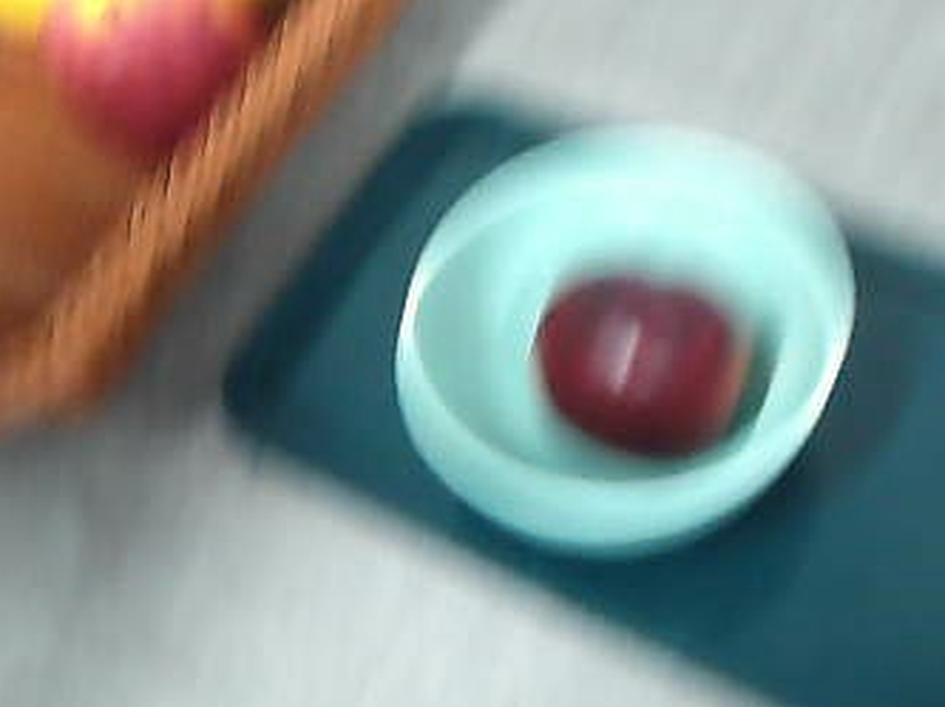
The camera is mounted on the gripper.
To tow the teal bowl located at [662, 203] closer to the centre of the photo, which side of it should the rope be tied to, left or right?

left

In the picture, is moving to the teal bowl located at [662, 203] from the centre a move towards or away from the right edge?

towards

Suppose the plum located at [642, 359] gets nudged to the left in the picture; would it end up more centred?

yes

If each had a box made to fit it snugly and you swapped their boxes, which would rattle around loosely, the plum or the teal bowl located at [662, 203]?

the plum

